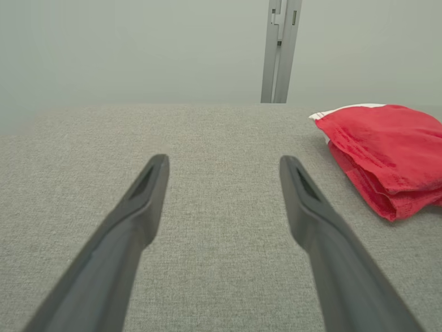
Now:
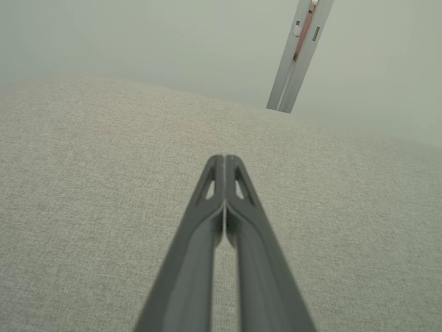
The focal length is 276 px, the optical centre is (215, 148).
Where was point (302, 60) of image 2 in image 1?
[286, 46]
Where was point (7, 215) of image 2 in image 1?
[1, 262]
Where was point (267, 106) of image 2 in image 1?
[261, 98]
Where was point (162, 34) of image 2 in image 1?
[143, 51]
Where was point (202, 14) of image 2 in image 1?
[177, 23]
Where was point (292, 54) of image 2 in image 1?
[275, 42]
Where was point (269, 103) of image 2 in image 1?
[262, 95]
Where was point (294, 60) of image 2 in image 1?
[278, 48]
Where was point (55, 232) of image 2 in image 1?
[49, 271]
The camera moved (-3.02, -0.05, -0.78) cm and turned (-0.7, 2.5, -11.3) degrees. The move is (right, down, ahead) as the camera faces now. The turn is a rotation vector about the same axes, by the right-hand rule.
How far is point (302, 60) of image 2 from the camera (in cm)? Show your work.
Match in image 1: (286, 46)
Lens distortion: small
With the camera's turn undone = (286, 46) rotated by (0.7, -2.5, 11.3) degrees = (292, 58)
Disparity in x = 292 - 302 = -10 px
Pixels from centre = 292 - 215 = 77 px
Depth = (focal length * move right - pixels from centre * move ahead) / disparity = (276 * (-3.02) - 77 * (-0.78)) / (-10) = (-833.52 - (-60.06)) / (-10) = -773.46 / (-10) = 77.3 cm
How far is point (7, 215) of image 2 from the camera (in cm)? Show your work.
Match in image 1: (1, 262)
Lens distortion: too large to triangulate
Depth ≈ 22.2 cm
